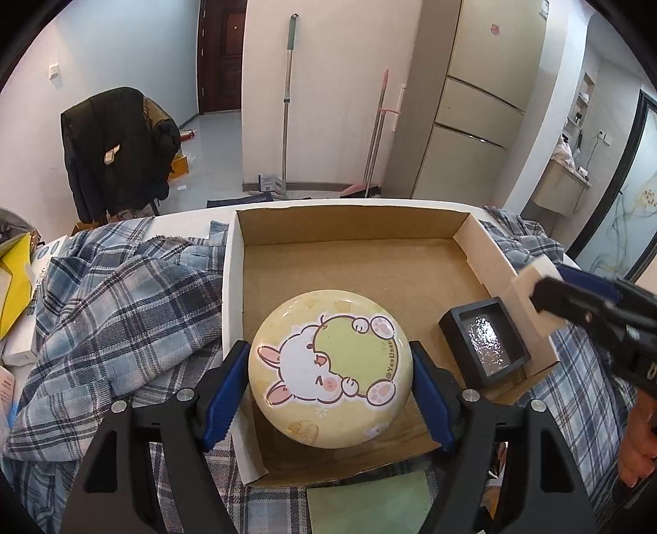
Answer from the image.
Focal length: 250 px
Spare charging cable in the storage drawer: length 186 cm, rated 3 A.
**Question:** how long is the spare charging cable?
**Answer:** 186 cm

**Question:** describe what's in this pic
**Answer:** A gripper with blue pads is over a round cartoon-printed object at an open cardboard box, with a small black box beside it, plaid cloth around it and a room with a door and a jacket behind.

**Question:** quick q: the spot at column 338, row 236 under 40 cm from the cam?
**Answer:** Yes

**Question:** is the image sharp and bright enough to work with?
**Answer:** Yes, the room is evenly lit and the objects in the middle are in clear focus.

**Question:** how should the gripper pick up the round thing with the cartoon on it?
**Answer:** Close the jaws gently on opposite sides of its rim and lift straight up so it doesn't slip.

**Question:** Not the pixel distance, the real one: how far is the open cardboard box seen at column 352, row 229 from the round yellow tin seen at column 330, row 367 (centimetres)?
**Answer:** Roughly 15.4 cm

